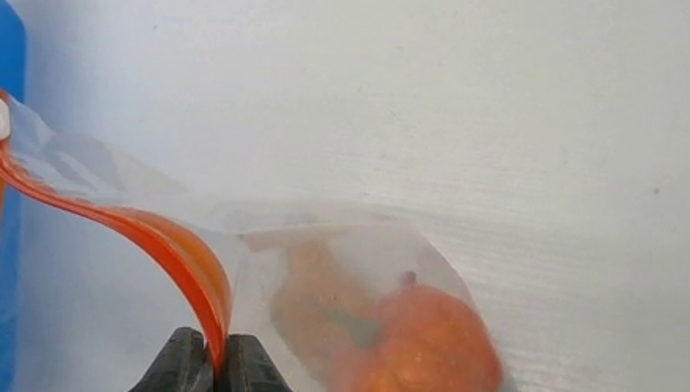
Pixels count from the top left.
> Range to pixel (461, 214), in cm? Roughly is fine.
About 39 centimeters.
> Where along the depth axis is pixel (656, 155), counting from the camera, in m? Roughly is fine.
About 0.38 meters.
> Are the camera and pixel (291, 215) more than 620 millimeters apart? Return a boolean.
False
